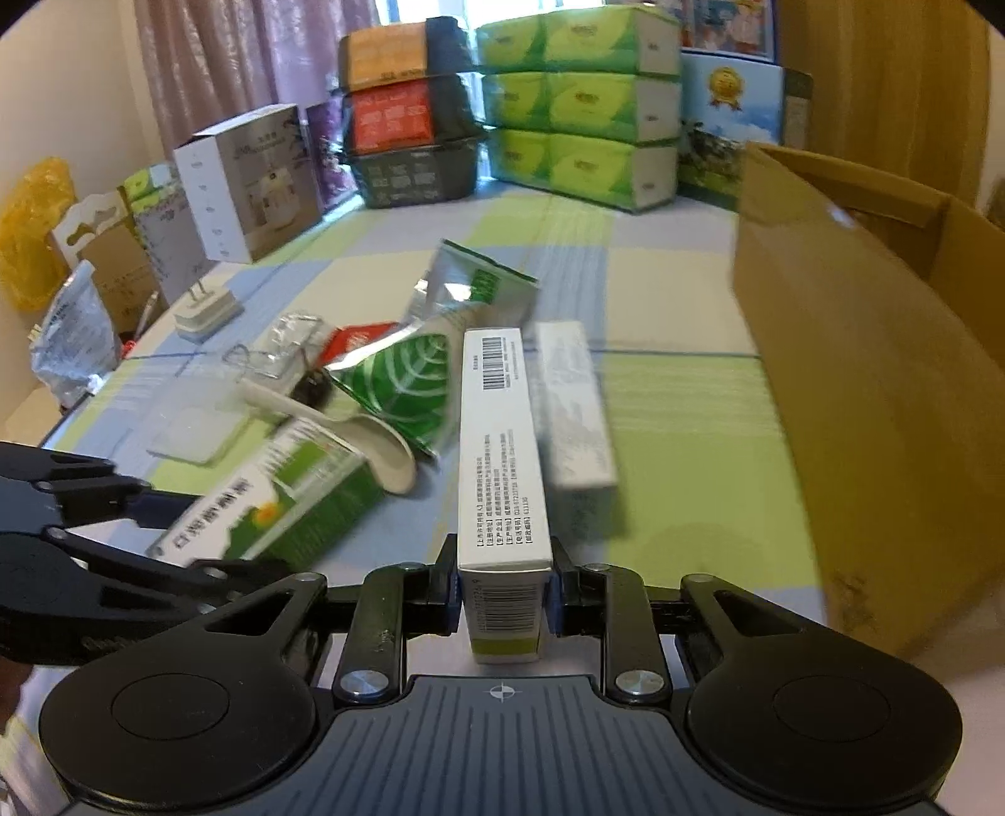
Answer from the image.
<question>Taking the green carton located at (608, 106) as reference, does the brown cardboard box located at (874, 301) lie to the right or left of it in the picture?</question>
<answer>right</answer>
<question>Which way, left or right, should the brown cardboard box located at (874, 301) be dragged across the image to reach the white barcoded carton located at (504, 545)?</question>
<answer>left</answer>
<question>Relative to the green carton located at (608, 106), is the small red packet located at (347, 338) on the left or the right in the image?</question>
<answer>left</answer>
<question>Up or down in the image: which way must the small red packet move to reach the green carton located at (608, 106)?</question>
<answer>up</answer>
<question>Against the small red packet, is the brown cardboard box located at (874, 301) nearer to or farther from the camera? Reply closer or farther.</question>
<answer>closer</answer>
